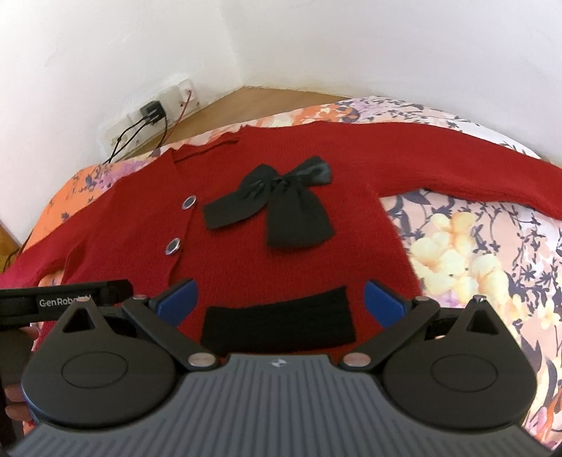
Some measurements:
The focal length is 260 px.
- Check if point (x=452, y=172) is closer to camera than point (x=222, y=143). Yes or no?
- Yes
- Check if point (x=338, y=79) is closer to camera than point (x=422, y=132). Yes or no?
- No
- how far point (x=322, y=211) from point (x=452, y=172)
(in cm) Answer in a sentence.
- The straight-line distance between point (x=322, y=211) and point (x=452, y=172) is 15.5 centimetres.
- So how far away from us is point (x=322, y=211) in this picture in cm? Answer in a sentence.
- As far as I can tell, point (x=322, y=211) is 24.1 centimetres from the camera.
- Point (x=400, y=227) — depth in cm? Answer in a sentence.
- As far as I can tell, point (x=400, y=227) is 22.5 centimetres from the camera.
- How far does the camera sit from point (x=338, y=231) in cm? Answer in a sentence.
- The image puts point (x=338, y=231) at a depth of 22.0 centimetres.
